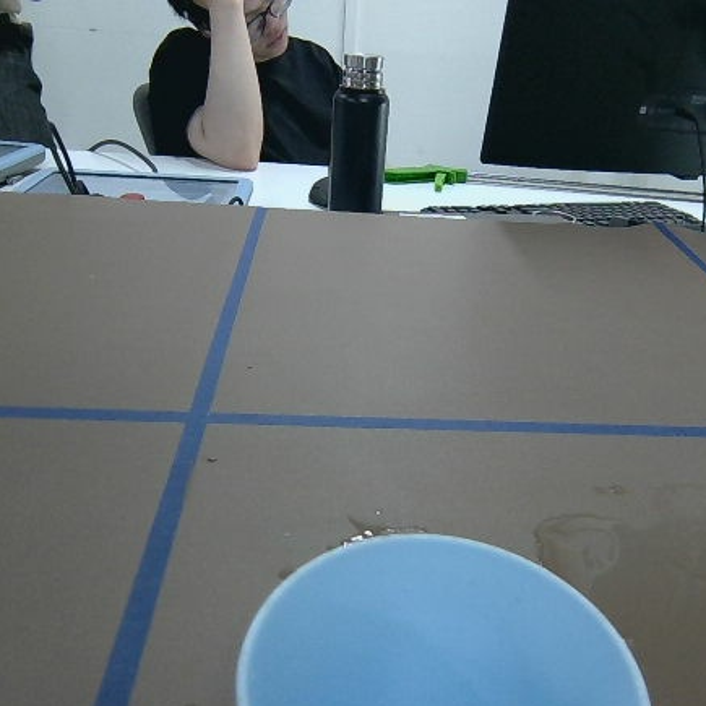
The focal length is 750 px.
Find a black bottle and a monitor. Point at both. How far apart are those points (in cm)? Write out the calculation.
Black bottle: at (361, 101), depth: about 90.2 cm
Monitor: at (606, 85), depth: about 81.1 cm
Difference across the image: about 26.9 cm
Depth difference = 90.2 - 81.1 = 9.1 cm
Straight-line distance = sqrt(difference across the image^2 + depth difference^2) = sqrt(26.9^2 + 9.1^2) = 28.4 cm
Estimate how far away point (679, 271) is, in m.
0.65
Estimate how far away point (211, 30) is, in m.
1.13
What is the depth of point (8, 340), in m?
0.43
